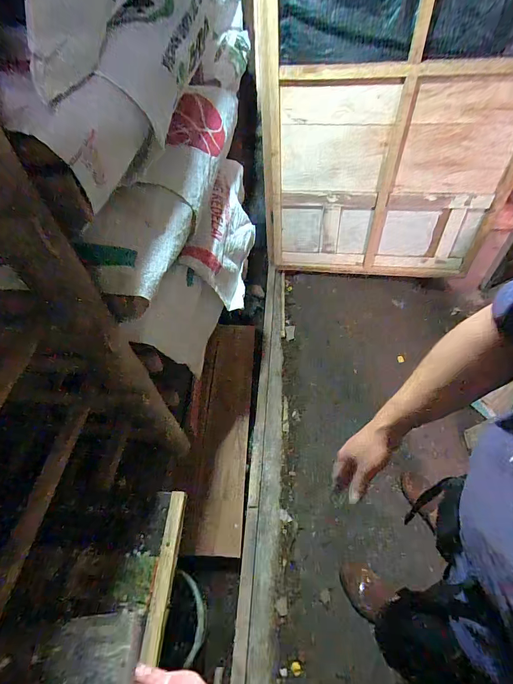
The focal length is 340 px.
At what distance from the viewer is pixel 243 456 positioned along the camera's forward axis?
4.317ft

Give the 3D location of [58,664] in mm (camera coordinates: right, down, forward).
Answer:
(-223, 364, 386)

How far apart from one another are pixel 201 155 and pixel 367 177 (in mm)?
1105

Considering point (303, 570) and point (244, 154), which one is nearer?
point (303, 570)

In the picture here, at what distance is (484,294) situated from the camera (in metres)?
1.933

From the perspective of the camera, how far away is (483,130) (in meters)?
1.269

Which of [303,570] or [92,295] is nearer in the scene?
[92,295]

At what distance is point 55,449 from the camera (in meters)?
0.678

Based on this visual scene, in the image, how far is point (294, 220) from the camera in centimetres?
173.9

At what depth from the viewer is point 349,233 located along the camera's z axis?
73.28 inches

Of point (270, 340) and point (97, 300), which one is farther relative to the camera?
point (270, 340)

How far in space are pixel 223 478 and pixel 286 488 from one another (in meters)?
0.267

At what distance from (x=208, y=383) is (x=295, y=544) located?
0.660 m

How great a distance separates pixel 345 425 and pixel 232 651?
890mm

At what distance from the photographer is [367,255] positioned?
185.8 centimetres

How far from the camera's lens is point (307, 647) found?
3.402 feet

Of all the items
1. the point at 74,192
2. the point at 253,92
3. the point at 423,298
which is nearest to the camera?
the point at 74,192

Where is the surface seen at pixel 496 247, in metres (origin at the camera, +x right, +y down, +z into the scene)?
(1.264, -0.498, 1.806)

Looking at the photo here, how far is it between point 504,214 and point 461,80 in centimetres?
82.2

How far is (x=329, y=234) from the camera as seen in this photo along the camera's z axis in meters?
1.852

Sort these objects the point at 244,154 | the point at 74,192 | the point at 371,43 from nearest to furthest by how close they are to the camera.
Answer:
the point at 74,192
the point at 371,43
the point at 244,154

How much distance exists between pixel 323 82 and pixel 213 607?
68.26 inches

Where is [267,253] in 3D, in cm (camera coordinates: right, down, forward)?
(5.6, -46.3, 178.8)
